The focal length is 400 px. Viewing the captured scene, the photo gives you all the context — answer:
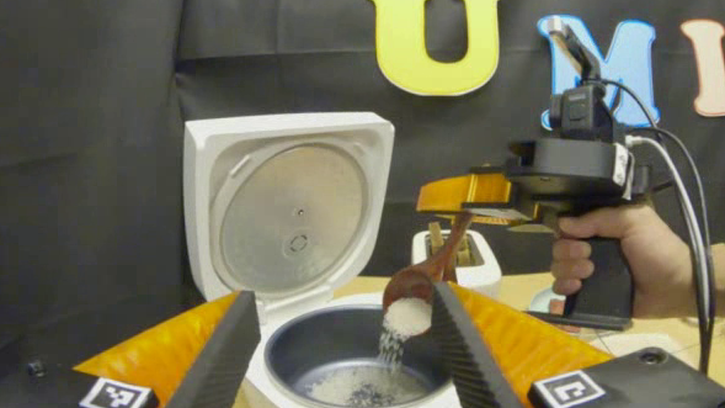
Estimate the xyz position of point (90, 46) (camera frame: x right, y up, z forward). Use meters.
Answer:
(-0.586, 0.351, 0.626)

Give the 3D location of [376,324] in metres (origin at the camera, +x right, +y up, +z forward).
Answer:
(0.020, -0.189, 0.516)

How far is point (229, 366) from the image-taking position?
4.43 inches

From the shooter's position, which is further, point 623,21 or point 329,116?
point 623,21

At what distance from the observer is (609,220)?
22.1 cm

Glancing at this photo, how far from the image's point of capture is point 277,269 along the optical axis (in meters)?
0.449

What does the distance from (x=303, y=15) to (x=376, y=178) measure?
0.631 metres

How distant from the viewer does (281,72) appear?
2.961 feet

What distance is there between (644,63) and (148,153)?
4.295 ft

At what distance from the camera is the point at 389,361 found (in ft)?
1.747

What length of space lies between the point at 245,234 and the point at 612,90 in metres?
0.948

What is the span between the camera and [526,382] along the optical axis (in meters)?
0.087

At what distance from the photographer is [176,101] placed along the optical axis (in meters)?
0.909

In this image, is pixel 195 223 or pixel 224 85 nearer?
pixel 195 223

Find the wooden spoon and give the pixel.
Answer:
(424,274)

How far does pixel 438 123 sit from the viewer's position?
913 millimetres

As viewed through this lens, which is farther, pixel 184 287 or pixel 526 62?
pixel 184 287

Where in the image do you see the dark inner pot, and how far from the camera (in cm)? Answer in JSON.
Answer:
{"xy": [352, 364], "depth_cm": 52.7}

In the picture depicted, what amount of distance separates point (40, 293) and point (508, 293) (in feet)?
3.269
